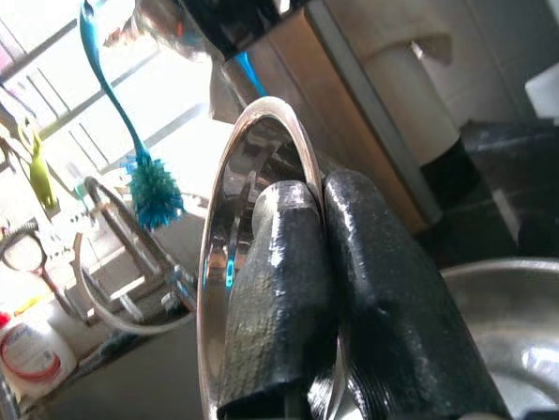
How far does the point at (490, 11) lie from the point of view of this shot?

about 496 mm

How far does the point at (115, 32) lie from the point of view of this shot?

about 495 mm

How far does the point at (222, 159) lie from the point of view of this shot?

about 180 mm

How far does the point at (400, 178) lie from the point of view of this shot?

about 326 mm

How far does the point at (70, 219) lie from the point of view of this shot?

about 579 mm

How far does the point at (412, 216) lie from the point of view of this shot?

about 332 mm

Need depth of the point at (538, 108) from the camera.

about 461 mm

